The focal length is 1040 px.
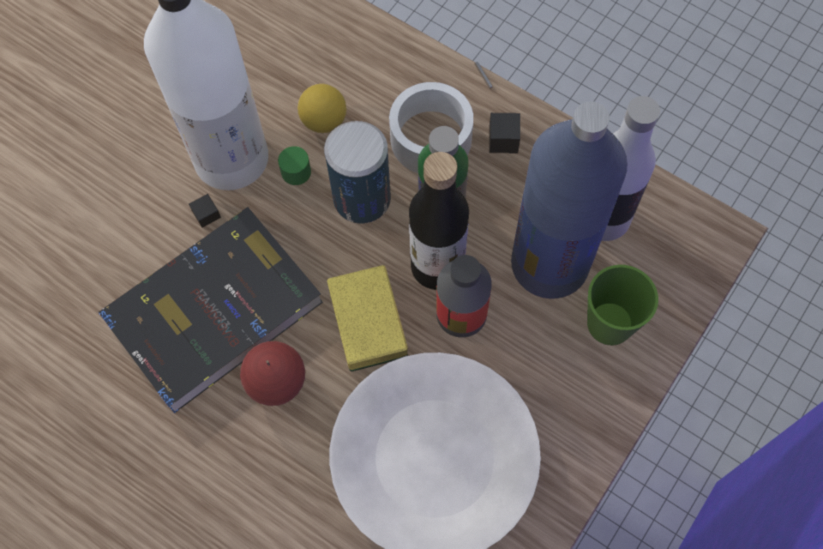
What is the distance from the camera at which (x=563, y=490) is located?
3.500 ft

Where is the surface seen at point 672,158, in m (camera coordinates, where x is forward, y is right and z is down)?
(2.264, 0.567, -0.252)

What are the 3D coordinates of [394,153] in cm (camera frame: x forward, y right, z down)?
(121.3, -1.9, -14.0)

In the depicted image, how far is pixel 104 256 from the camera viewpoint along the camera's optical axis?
1173 mm

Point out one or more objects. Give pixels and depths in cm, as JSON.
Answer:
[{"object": "ball", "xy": [321, 108], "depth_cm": 118.2}, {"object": "plate", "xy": [435, 455], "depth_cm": 107.8}]

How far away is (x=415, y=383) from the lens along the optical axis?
1.100 metres

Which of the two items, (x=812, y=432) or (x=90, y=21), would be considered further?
(x=812, y=432)

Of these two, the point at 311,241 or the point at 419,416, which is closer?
the point at 419,416

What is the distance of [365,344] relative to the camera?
1.098 meters

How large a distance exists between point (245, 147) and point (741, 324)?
1320 millimetres

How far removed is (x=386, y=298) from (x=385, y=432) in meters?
0.142

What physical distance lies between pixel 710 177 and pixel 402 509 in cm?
142.6

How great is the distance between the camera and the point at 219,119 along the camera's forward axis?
106.4 cm

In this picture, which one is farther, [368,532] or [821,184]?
[821,184]

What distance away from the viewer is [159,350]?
1101 mm

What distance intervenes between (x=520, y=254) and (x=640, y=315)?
14.3cm

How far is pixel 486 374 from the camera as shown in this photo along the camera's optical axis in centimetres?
109.1

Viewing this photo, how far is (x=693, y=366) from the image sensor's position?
2084 millimetres
